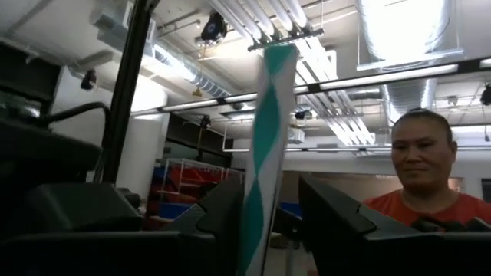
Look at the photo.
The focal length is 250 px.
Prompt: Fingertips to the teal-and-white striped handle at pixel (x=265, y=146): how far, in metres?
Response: 0.038 metres

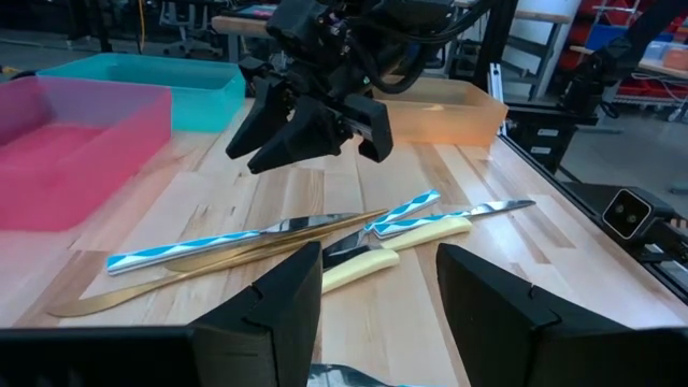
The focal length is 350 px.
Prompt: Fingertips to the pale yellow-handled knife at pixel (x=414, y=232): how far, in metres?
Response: 0.232 metres

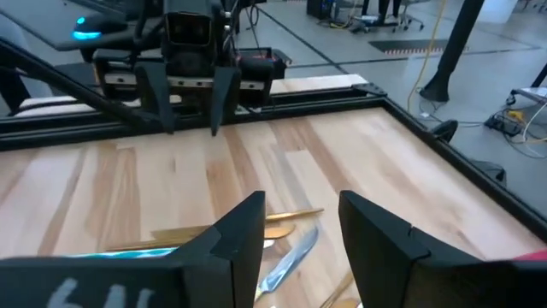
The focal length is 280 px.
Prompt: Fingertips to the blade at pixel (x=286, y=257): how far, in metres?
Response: 0.235 metres

